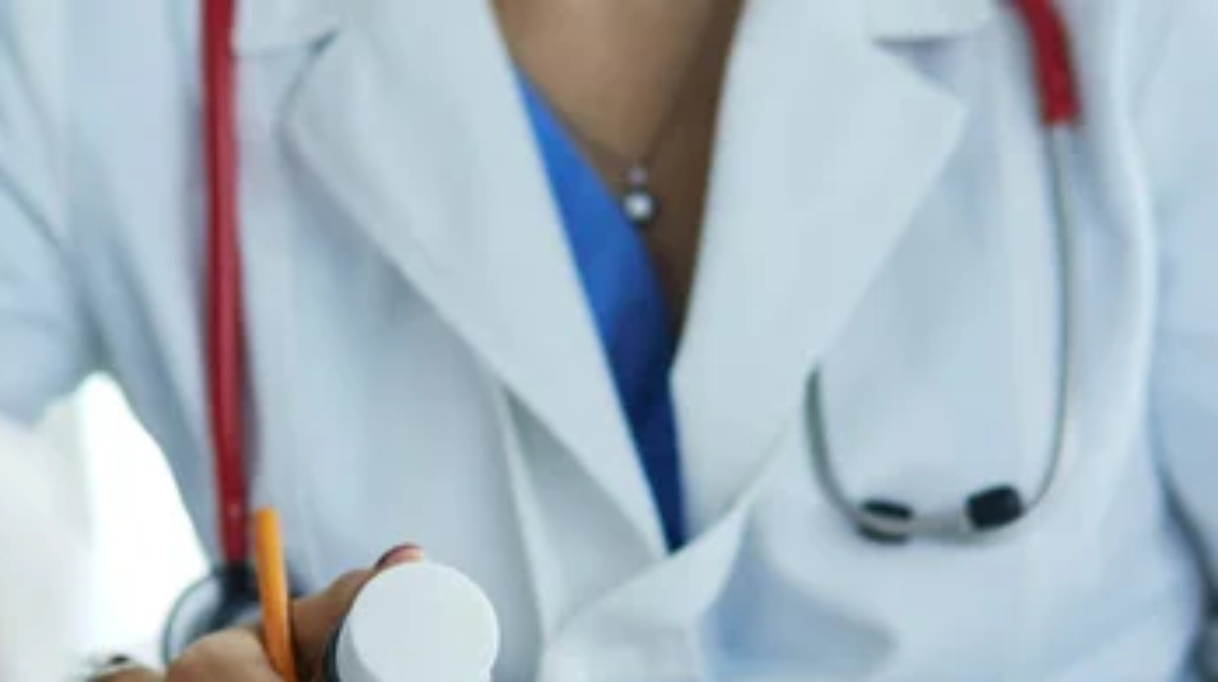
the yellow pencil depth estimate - 1.25m
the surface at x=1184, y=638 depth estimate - 1.51m
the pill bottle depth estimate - 1.16m
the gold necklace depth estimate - 1.54m
